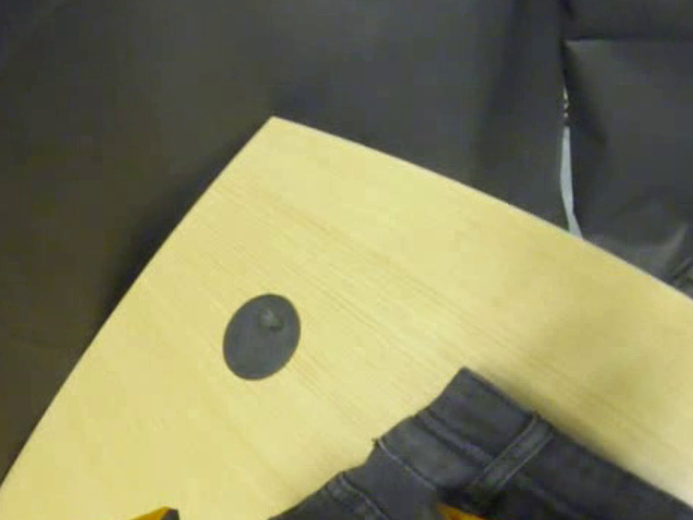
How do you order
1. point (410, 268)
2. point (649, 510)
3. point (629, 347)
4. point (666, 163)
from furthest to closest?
point (666, 163), point (410, 268), point (629, 347), point (649, 510)

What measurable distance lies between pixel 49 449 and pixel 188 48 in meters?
0.37

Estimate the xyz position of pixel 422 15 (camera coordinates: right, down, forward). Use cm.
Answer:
(7.2, -24.7, 36.8)

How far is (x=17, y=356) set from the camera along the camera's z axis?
29.6 cm

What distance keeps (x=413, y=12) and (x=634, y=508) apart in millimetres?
420

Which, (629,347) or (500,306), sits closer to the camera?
(629,347)

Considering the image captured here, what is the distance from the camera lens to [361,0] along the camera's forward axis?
34.0cm

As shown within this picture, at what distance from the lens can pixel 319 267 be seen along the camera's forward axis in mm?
275

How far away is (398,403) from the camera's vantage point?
211mm

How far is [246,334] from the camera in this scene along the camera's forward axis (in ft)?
0.90

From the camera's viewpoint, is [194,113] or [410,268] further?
[194,113]

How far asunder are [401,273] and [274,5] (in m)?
0.25

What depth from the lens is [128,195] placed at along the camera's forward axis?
1.045 ft

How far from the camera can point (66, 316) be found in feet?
1.05

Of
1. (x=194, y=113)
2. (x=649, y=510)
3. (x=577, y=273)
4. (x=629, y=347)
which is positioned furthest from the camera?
(x=194, y=113)

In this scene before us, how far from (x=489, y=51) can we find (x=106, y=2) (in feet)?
1.13

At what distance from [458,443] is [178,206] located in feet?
0.92

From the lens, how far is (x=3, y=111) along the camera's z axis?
223mm

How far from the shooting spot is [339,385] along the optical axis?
23.0 cm

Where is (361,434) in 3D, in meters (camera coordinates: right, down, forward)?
(0.008, 0.092, 0.210)

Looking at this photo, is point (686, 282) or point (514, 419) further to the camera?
point (686, 282)

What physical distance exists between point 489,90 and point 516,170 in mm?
167

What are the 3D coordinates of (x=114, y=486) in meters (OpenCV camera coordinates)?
(-0.154, 0.168, 0.257)
